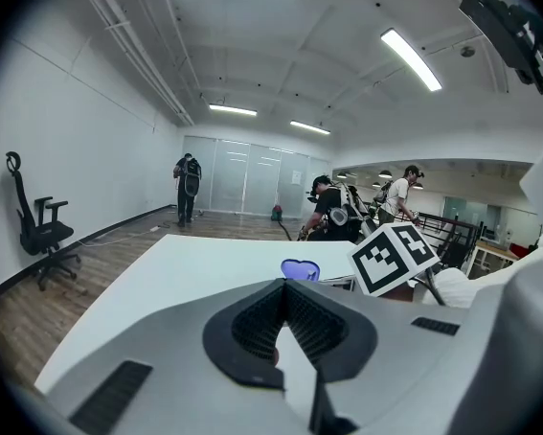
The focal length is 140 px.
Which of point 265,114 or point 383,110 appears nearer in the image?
point 383,110

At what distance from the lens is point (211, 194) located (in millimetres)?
4382

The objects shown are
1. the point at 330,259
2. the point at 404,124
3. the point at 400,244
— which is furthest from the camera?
the point at 404,124

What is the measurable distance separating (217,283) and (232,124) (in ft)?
16.370

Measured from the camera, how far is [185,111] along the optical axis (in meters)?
2.899

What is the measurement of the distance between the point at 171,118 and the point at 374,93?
5241mm

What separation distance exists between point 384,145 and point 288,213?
352.1cm

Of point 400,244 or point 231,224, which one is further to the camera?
point 231,224

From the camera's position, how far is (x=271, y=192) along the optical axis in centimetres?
471.9

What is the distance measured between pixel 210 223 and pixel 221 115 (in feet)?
11.370

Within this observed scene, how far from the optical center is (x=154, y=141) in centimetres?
268.3

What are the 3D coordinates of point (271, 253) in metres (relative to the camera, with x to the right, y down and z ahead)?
(-0.001, 0.134, 0.531)

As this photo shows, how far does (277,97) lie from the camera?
3184mm

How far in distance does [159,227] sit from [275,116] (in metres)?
4.593

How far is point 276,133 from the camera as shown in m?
4.363

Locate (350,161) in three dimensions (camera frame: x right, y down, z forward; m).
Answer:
(2.518, -1.784, 4.021)

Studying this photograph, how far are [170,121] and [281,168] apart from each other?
3606 mm

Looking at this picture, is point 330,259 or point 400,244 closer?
point 400,244

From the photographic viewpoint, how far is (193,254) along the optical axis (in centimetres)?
43.5

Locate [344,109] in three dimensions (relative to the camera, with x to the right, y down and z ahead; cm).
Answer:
(204.0, -308.2, 321.9)

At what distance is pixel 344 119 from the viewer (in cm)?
364.9

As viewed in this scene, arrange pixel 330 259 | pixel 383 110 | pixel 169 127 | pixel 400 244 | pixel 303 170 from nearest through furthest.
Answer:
pixel 400 244 < pixel 330 259 < pixel 383 110 < pixel 169 127 < pixel 303 170

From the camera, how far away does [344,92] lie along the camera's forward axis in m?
2.591
